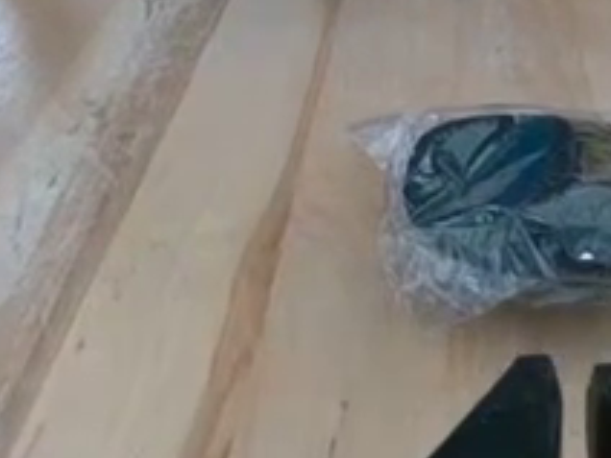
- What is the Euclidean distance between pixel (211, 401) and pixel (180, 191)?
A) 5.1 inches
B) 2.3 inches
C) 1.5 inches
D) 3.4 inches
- D
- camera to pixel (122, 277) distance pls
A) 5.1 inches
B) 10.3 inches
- B
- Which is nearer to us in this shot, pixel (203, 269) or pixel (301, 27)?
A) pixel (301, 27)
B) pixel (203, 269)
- B
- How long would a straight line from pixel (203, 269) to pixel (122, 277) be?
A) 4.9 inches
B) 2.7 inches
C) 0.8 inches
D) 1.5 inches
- C
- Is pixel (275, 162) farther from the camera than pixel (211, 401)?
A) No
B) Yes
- B
